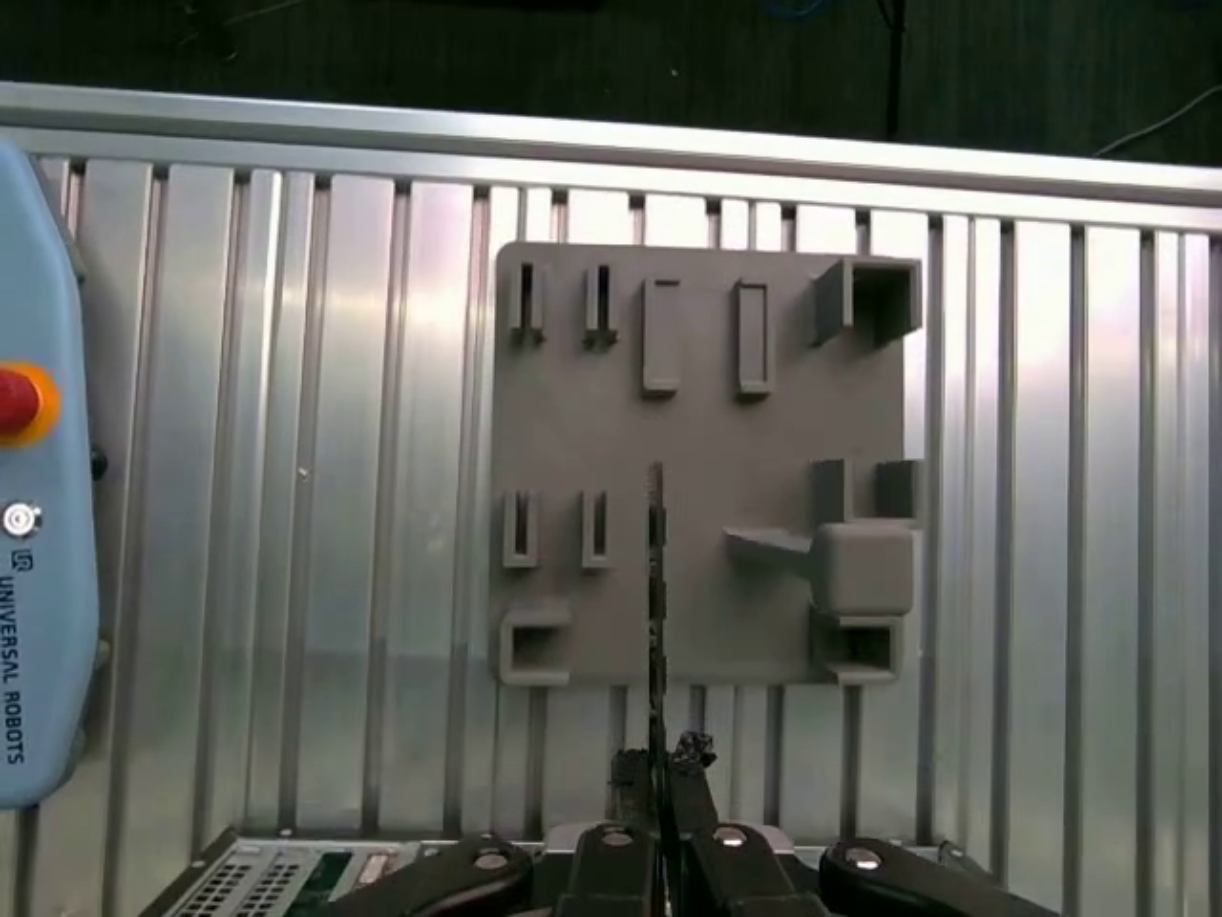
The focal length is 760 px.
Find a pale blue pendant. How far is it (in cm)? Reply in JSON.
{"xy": [48, 478], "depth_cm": 32.2}
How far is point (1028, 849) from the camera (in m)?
0.385
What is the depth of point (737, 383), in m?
0.371
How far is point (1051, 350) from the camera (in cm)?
39.8
